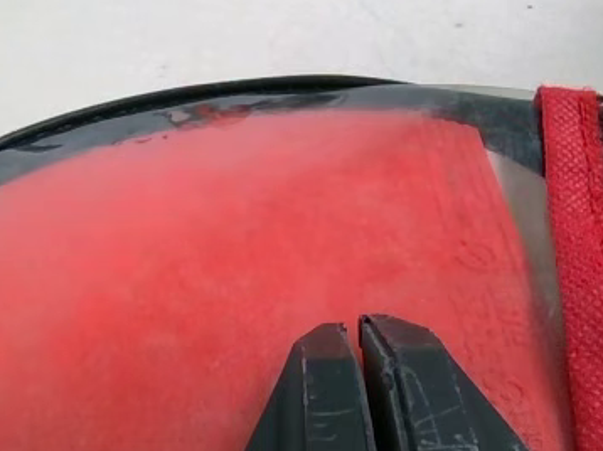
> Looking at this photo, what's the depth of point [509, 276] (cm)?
around 12.3 cm
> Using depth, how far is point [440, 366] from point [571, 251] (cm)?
around 5.6 cm
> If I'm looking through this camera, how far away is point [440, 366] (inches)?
around 3.1 in
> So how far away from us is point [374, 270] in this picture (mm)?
around 126 mm
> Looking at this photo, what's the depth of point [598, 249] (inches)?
around 4.8 in
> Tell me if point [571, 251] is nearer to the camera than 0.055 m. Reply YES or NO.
NO
